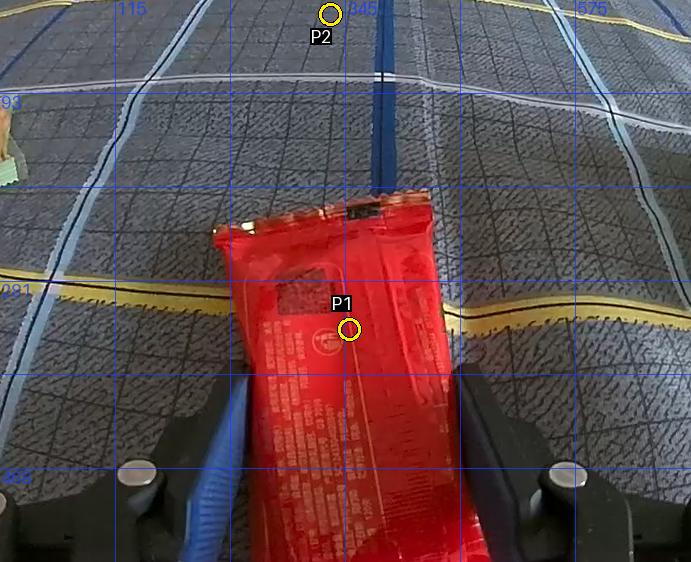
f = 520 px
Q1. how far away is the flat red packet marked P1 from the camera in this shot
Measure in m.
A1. ~0.120 m

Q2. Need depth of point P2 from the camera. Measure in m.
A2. ~0.245 m

